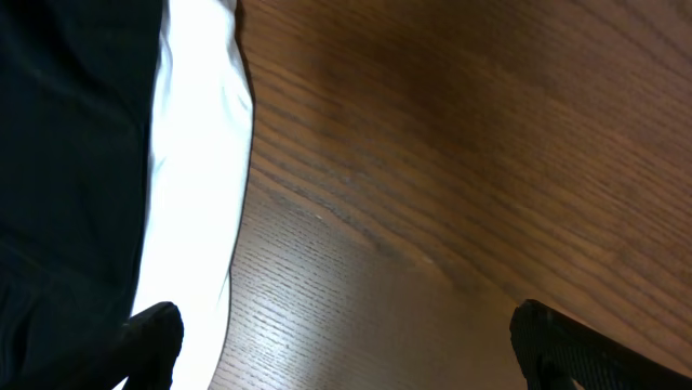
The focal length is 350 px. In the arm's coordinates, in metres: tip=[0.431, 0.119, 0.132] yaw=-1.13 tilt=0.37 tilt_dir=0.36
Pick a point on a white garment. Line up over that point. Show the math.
White garment: pixel (202, 103)
Going straight down, the gripper lands at: (340, 226)
Offset right in the picture ≈ -0.086 m
Offset up in the picture ≈ 0.079 m
Picture right, in the arm's axes = (cos(yaw), sin(yaw)) = (cos(-1.13), sin(-1.13)) = (0.427, -0.904)
Picture up, in the arm's axes = (-sin(yaw), cos(yaw)) = (0.904, 0.427)
Move = offset right * picture right + offset up * picture up = -0.086 * (0.427, -0.904) + 0.079 * (0.904, 0.427) = (0.035, 0.111) m
Goal = tip + move = (0.431, 0.119) + (0.035, 0.111) = (0.466, 0.230) m
Distance to move = sqrt(0.035^2 + 0.111^2) = 0.116 m
Already lined up (within 0.02 m)? 0.116 >= 0.02, so no
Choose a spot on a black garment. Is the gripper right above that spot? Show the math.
Black garment: pixel (78, 43)
Going straight down, the gripper lands at: (340, 226)
Offset right in the picture ≈ -0.153 m
Offset up in the picture ≈ 0.110 m
Picture right, in the arm's axes = (cos(yaw), sin(yaw)) = (cos(-1.13), sin(-1.13)) = (0.427, -0.904)
Picture up, in the arm's axes = (-sin(yaw), cos(yaw)) = (0.904, 0.427)
Move = offset right * picture right + offset up * picture up = -0.153 * (0.427, -0.904) + 0.110 * (0.904, 0.427) = (0.034, 0.185) m
Goal = tip + move = (0.431, 0.119) + (0.034, 0.185) = (0.465, 0.304) m
Distance to move = sqrt(0.034^2 + 0.185^2) = 0.188 m
Lined up (within 0.02 m)? 0.188 >= 0.02, so no
